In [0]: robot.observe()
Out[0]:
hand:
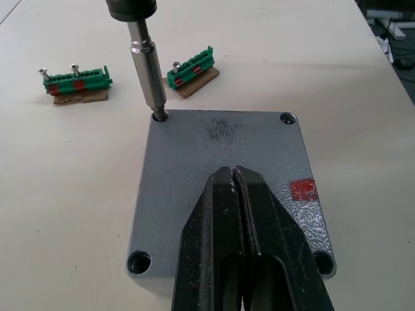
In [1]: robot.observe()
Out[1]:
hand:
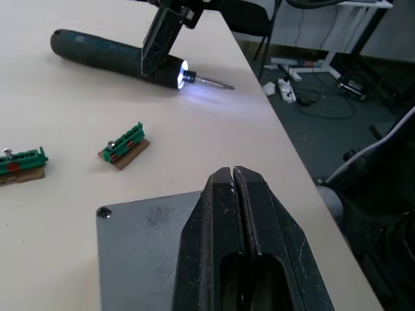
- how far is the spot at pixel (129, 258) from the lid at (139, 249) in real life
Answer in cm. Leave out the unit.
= 0.6
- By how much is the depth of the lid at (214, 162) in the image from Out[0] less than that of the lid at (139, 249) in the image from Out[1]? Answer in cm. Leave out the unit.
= 2.2
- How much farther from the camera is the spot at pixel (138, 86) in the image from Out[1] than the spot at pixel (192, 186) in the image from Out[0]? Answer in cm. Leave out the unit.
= 21.3
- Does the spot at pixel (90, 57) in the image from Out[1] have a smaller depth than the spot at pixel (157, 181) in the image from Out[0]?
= no
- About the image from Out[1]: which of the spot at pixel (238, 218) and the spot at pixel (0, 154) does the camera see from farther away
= spot at pixel (0, 154)
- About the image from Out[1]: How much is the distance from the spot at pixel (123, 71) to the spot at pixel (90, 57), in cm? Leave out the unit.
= 4.2
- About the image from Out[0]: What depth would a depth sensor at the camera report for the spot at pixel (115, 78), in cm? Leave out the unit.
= 22.2
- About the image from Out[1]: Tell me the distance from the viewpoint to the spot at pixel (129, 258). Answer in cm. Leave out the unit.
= 13.1
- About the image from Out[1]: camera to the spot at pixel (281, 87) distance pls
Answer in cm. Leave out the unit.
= 155.3
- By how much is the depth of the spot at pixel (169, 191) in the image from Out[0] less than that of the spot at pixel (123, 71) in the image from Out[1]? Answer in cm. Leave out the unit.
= 21.2
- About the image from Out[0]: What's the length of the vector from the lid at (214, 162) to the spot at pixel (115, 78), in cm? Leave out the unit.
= 15.4
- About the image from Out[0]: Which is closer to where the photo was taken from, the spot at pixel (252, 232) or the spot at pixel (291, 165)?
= spot at pixel (252, 232)
